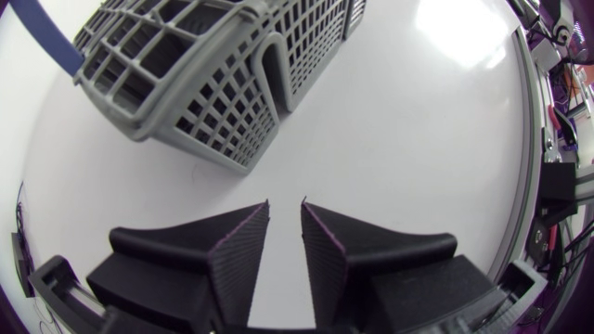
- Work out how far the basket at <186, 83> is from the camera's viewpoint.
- 5.4 cm
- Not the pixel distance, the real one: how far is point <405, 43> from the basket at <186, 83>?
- 22.8 cm
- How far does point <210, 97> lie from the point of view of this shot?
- 7.1 cm
